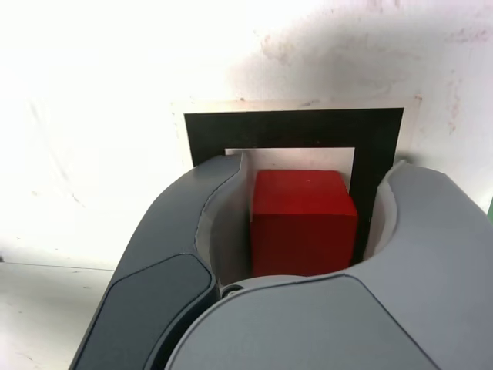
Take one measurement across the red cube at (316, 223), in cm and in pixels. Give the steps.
Actual size ≈ 4.1 cm
Opposite edges: (250, 223), (357, 223)
Size in pixels = 357 - 250 = 107 px
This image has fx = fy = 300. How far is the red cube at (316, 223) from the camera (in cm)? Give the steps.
Distance from the camera = focal length * actual size / size in pixels = 300 * 4.1 / 107 = 11.5 cm
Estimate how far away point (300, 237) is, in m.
0.12
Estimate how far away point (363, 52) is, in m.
0.12
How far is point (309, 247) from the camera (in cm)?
12.2
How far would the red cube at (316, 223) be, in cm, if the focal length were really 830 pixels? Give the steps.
Distance from the camera = focal length * actual size / size in pixels = 830 * 4.1 / 107 = 31.8 cm
